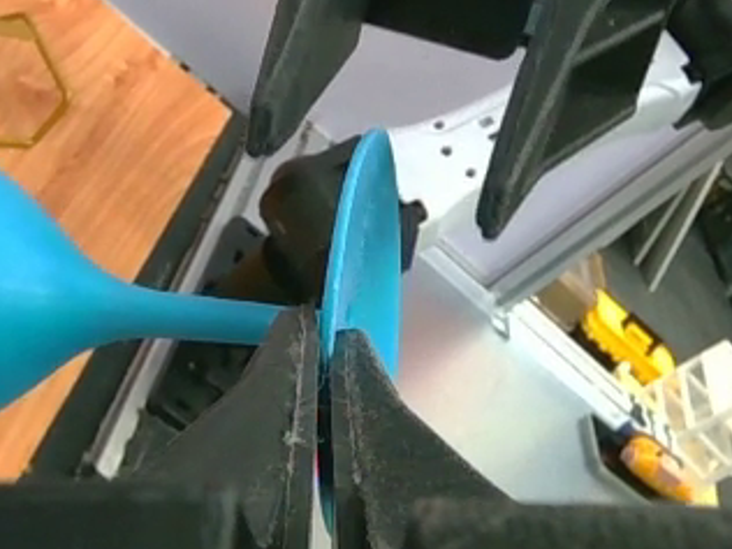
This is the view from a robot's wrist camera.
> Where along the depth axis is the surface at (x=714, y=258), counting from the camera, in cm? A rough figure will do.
519 centimetres
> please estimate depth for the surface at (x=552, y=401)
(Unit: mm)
861 millimetres
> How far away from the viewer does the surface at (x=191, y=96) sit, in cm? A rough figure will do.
72 centimetres
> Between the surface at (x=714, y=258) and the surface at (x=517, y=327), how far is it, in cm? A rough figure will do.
467 centimetres
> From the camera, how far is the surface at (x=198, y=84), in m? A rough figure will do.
0.74 metres
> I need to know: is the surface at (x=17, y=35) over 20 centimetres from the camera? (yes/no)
yes
